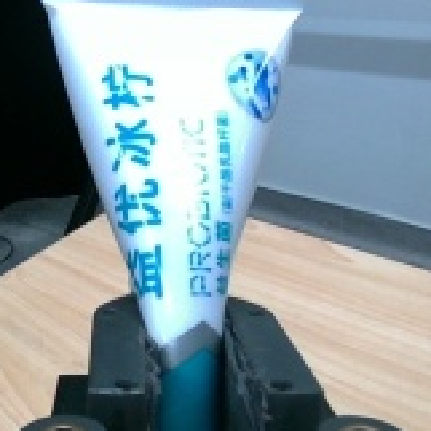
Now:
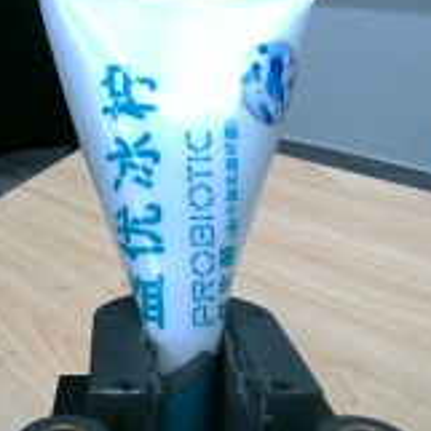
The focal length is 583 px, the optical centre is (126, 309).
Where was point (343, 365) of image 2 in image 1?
out of view
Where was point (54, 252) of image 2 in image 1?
[72, 327]
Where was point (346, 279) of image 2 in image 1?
[363, 365]
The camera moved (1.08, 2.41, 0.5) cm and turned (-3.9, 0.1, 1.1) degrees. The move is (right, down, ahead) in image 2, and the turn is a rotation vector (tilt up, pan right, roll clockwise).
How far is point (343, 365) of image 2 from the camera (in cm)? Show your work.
In image 1: out of view, so can't triangulate
Depth ≈ 28.5 cm
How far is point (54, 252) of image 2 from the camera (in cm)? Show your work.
In image 1: (72, 327)
Lens distortion: small
Corrected for the turn = (72, 327) rotated by (3.9, -0.1, -1.1) degrees = (71, 288)
Shift in y = 288 - 252 = 36 px
Pixels from centre = 288 - 309 = -21 px
Depth = (focal length × move down - pixels from centre × move ahead) / shift = (583 × 2.41 - (-21) × 0.5) / 36 = (1405.03 - (-10.5)) / 36 = 1415.53 / 36 = 39.3 cm
